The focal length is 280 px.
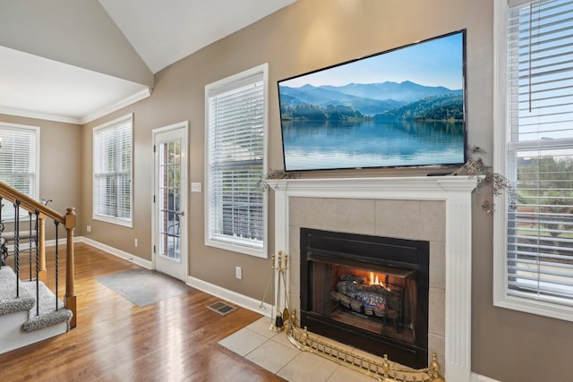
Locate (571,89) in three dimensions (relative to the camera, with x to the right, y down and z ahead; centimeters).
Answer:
(156, -55, 154)

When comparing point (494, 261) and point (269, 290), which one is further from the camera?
point (269, 290)

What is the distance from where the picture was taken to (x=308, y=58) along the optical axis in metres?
2.50

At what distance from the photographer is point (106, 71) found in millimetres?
3766

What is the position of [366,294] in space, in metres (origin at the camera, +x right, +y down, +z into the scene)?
(0.65, 0.85, 2.29)

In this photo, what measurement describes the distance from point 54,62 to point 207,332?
359 centimetres

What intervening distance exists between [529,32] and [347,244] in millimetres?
1742

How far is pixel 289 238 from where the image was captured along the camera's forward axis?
8.43 ft

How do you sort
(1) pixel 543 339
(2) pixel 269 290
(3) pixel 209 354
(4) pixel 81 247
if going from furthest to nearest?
(4) pixel 81 247 > (2) pixel 269 290 > (3) pixel 209 354 > (1) pixel 543 339

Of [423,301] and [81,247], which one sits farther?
[81,247]

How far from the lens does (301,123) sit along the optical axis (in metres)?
2.43

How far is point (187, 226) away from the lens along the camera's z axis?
367 cm

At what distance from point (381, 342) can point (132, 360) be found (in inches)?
72.2

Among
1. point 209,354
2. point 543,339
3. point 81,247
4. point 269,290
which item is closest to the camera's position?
point 543,339

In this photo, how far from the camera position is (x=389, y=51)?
1946 mm

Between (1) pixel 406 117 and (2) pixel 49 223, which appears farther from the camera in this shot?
(2) pixel 49 223

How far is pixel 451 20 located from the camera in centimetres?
183

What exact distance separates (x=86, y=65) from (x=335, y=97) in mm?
3349

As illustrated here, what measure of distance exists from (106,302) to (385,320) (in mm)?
2867

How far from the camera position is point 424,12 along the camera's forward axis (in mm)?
1924

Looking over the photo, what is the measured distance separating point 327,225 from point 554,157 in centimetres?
147

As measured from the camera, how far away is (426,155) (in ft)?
6.14

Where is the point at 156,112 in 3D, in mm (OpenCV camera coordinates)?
(-1948, -1178, 4203)
